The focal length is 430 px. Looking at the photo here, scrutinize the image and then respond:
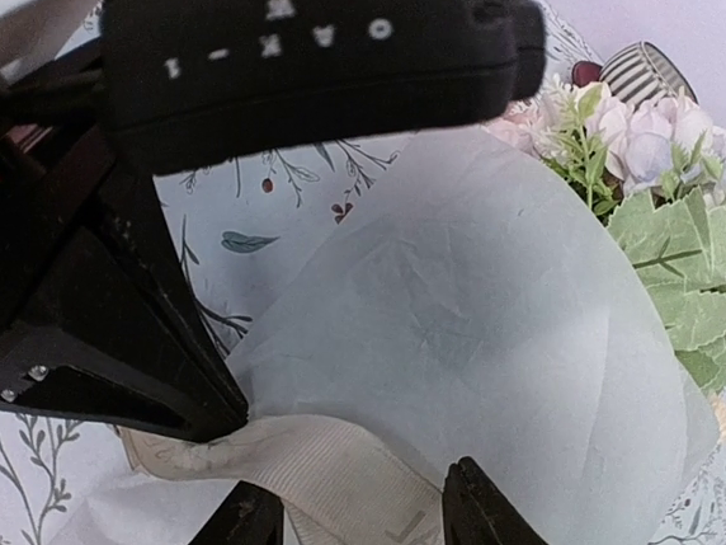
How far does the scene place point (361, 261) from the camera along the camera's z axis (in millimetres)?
145

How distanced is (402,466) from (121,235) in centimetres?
9.4

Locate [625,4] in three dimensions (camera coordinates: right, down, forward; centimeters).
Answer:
(31.0, -31.0, 37.4)

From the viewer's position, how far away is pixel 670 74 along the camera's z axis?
319 mm

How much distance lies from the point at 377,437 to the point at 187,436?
54 mm

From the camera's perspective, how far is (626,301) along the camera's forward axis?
11.9 cm

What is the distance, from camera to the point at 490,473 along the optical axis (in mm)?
116

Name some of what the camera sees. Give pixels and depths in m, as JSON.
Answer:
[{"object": "cream ribbon", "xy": [317, 457], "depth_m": 0.107}]

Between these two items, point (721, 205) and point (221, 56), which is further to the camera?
point (721, 205)

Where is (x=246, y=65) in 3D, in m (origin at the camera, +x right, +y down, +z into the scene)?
(-0.011, -0.019, 0.036)

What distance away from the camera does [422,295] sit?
0.425 ft

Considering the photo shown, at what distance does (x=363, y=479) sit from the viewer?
0.107 metres

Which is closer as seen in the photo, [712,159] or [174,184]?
[712,159]

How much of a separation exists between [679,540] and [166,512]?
342 millimetres

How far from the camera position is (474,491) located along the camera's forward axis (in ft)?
0.254

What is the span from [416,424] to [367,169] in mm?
156

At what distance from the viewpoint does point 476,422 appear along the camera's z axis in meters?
0.118

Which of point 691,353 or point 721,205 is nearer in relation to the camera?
point 721,205
